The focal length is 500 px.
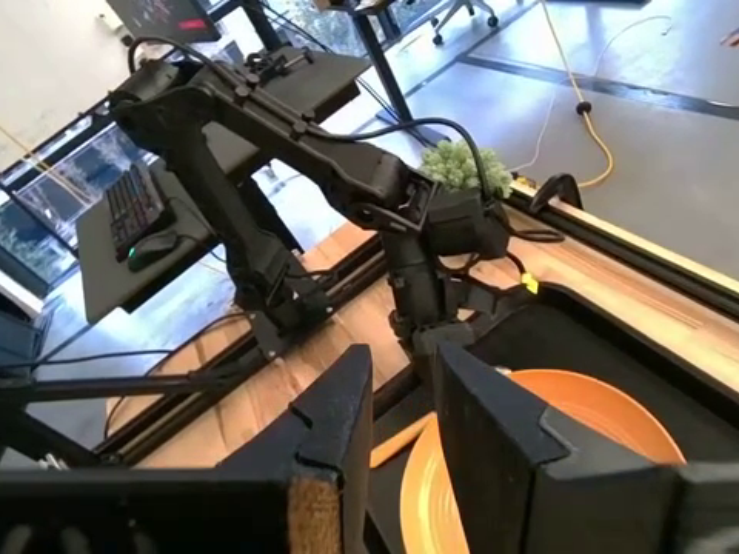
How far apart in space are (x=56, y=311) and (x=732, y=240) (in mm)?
3578

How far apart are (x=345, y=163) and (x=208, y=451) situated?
45.2cm

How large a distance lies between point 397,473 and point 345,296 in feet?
0.99

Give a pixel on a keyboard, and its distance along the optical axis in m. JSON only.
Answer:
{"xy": [136, 200], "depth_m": 1.180}

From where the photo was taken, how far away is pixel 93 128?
9.007ft

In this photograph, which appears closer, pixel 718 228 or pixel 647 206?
pixel 718 228

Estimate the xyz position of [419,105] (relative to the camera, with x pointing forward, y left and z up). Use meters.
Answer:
(3.120, -0.313, 1.073)

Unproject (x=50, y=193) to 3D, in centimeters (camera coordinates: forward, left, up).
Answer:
(293.9, 191.9, 50.4)

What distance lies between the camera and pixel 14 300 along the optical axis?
3.08 metres

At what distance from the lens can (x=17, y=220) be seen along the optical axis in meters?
3.13

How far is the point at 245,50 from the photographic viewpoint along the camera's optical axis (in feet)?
4.55

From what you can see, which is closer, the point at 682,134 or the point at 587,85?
the point at 682,134

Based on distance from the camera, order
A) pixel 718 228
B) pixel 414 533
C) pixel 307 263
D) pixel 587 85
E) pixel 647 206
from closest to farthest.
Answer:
1. pixel 414 533
2. pixel 307 263
3. pixel 718 228
4. pixel 647 206
5. pixel 587 85

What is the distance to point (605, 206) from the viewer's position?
186.1cm

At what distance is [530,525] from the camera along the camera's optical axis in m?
0.06

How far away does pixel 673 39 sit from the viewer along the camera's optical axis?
241.3 cm

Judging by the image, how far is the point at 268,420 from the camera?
67.8 centimetres

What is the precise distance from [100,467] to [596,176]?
194.6 centimetres
